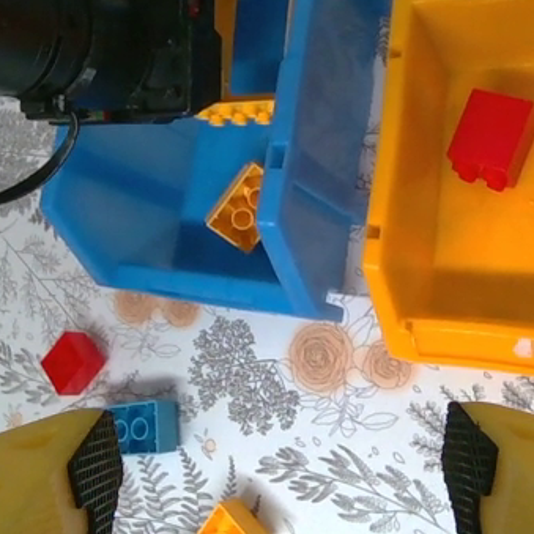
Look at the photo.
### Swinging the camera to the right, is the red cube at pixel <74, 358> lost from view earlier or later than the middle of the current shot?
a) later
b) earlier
b)

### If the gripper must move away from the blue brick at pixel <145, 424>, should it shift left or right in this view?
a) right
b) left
a)

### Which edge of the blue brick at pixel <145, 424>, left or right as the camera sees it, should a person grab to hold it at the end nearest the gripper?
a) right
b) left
a)

